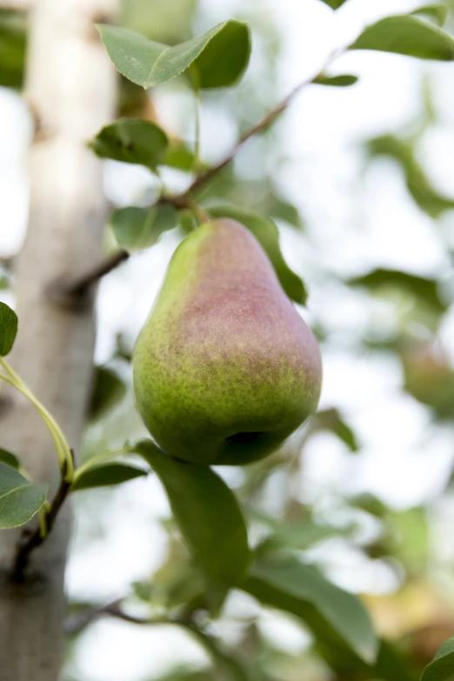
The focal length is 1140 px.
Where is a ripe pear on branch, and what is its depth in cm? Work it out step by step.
Pixel: (224, 352)
Edge pixels: (221, 220), (228, 464)
Apparent size = sqrt((228 - 221)^2 + (464 - 220)^2) = 244 px
Real size: about 9.4 cm
Depth = focal length * real size / apparent size = 1140 * 9.4 / 244 = 43.9 cm
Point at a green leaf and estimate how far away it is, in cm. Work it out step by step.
Pixel: (172, 62)
Edge pixels: (108, 53), (249, 55)
Apparent size = sqrt((249 - 108)^2 + (55 - 53)^2) = 141 px
Real size: about 5.5 cm
Depth = focal length * real size / apparent size = 1140 * 5.5 / 141 = 44.5 cm
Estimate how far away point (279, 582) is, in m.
0.557
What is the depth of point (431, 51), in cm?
48.0
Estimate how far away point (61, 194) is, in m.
0.571
